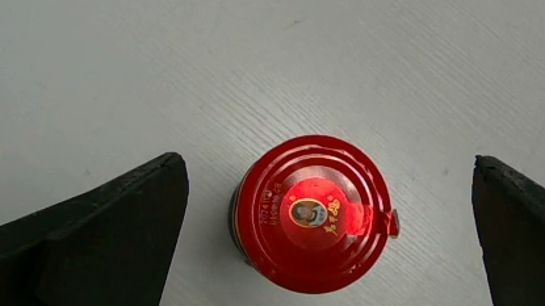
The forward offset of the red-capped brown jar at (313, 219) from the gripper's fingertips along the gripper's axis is 17 millimetres.
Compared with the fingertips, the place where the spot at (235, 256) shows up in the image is lower.
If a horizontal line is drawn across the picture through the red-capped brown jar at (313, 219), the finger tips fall above it.
